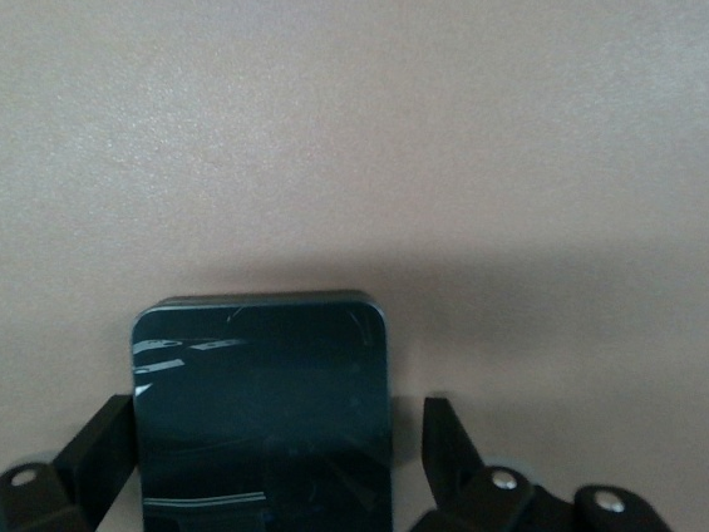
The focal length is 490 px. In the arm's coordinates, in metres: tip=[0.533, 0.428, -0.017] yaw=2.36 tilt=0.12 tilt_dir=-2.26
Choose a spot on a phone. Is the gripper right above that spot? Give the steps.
Phone: pixel (261, 393)
Where the gripper would land: (284, 409)
Offset right in the picture: about -0.004 m
Offset up in the picture: about 0.014 m
Picture right, in the arm's axes = (cos(yaw), sin(yaw)) = (cos(2.36), sin(2.36)) = (-0.710, 0.704)
Picture up, in the arm's axes = (-sin(yaw), cos(yaw)) = (-0.704, -0.710)
Move = offset right * picture right + offset up * picture up = -0.004 * (-0.710, 0.704) + 0.014 * (-0.704, -0.710) = (-0.007, -0.013) m
Goal = tip + move = (0.533, 0.428) + (-0.007, -0.013) = (0.526, 0.415) m
Distance to move = sqrt((-0.007)^2 + (-0.013)^2) = 0.015 m
Lined up (within 0.02 m)? 0.015 < 0.02, so yes
